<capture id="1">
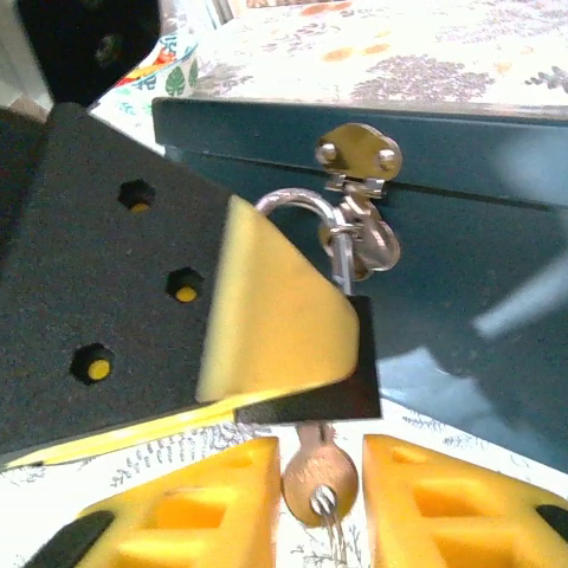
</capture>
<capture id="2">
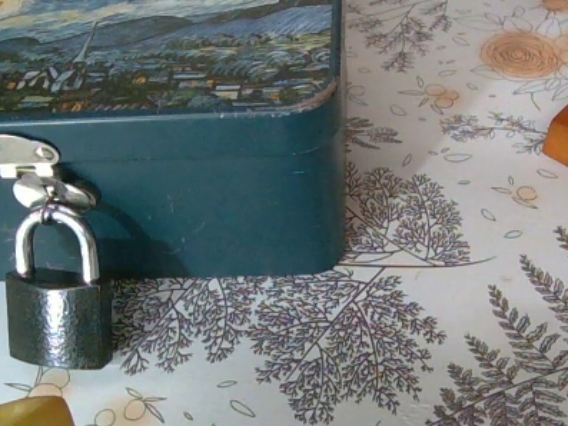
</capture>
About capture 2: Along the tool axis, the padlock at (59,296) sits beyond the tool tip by 7.0 cm.
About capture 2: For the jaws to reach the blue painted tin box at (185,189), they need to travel 4.7 cm left, 0.9 cm up and 8.0 cm forward.
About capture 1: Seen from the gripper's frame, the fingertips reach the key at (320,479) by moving 0.1 cm left, 0.5 cm down and 0.1 cm back.
